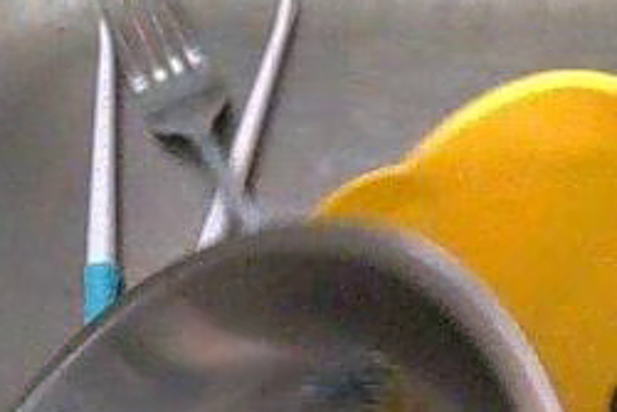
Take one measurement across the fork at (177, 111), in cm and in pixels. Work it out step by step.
Physical size ~ 2.2 cm
Edges: (147, 124), (225, 92)
Apparent size = sqrt((225 - 147)**2 + (124 - 92)**2) = 84 px
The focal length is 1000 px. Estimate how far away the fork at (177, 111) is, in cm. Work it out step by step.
Depth = focal length * physical size / apparent size = 1000 * 2.2 / 84 = 26.2 cm
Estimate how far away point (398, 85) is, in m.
0.258
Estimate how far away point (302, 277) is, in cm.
16.3
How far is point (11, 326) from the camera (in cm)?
23.9
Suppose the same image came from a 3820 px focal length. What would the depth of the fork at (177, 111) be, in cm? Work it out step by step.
Depth = focal length * physical size / apparent size = 3820 * 2.2 / 84 = 100.0 cm
